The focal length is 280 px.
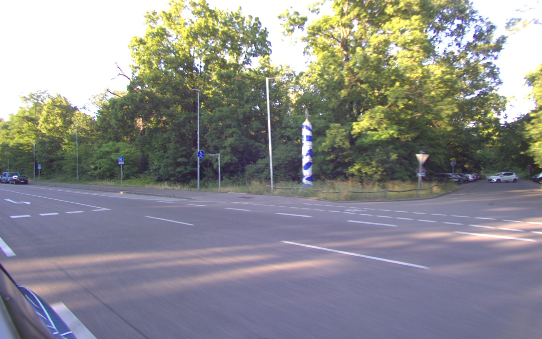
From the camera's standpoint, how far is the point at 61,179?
1956 inches

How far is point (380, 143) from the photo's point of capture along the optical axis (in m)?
20.7

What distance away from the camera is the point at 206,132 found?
26.8 metres

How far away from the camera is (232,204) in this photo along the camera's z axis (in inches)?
614

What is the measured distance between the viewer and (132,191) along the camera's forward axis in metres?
27.7

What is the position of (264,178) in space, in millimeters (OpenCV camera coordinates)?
(-213, 844, 23326)

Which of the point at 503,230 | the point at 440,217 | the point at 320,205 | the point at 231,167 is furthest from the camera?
the point at 231,167

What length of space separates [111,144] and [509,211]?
1859 inches

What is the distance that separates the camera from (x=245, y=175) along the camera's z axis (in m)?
25.1

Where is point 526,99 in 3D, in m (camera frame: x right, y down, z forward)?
(67.47, -17.44, 73.28)

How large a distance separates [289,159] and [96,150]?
110ft

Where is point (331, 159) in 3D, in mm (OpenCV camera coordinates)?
(5032, -660, 21887)

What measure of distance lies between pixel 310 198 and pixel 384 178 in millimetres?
7149

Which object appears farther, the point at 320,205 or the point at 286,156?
the point at 286,156

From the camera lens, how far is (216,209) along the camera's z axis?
12.8 metres

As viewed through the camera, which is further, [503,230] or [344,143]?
[344,143]

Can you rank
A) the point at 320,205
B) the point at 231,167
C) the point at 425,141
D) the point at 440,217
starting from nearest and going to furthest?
1. the point at 440,217
2. the point at 320,205
3. the point at 231,167
4. the point at 425,141

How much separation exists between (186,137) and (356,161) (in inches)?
649

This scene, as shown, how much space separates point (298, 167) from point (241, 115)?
660 cm

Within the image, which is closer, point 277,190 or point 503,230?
point 503,230

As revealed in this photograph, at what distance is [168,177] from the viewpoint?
100 ft

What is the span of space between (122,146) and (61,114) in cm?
1952

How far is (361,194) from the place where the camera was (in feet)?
54.7
